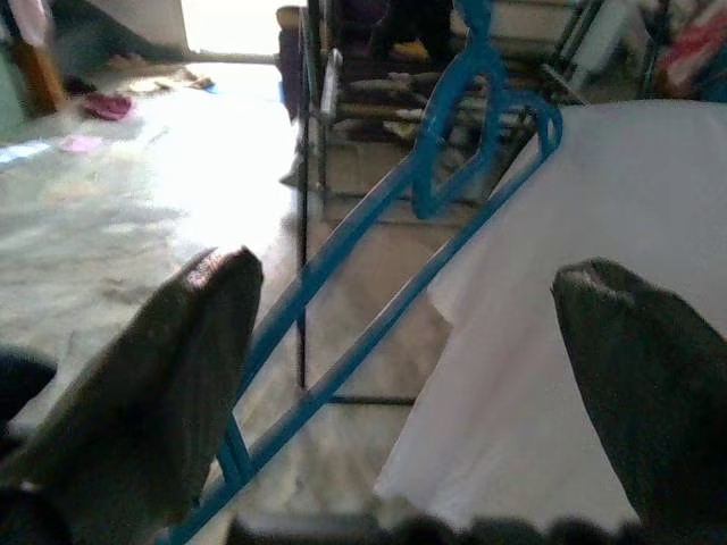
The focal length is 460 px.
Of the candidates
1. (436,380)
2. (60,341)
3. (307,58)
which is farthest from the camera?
(60,341)

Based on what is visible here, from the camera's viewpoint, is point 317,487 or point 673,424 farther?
point 317,487

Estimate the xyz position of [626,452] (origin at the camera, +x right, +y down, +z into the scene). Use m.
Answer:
(0.045, 0.031, 0.078)

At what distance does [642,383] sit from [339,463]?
34.36 inches

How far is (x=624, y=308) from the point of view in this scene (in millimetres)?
77

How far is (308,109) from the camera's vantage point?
0.791 meters

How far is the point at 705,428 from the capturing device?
6.2cm

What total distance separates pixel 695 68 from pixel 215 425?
1.476m

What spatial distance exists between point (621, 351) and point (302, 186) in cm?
74.4

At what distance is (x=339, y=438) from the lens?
2.965 ft

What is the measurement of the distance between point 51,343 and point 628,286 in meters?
1.188

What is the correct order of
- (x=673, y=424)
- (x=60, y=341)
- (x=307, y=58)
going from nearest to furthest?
1. (x=673, y=424)
2. (x=307, y=58)
3. (x=60, y=341)

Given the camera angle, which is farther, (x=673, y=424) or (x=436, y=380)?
(x=436, y=380)

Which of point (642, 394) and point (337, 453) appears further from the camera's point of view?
point (337, 453)

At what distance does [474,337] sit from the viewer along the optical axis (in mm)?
492

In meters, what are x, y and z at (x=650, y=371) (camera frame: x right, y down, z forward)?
(0.044, 0.016, 0.070)

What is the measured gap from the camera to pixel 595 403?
8.7cm

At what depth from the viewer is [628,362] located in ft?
0.248

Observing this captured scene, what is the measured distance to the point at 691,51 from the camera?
1178 millimetres

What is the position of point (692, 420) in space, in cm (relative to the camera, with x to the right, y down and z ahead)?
(4.5, 2.1, 6.3)

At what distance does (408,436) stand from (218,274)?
0.606m

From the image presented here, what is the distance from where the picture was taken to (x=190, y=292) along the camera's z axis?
0.073 metres
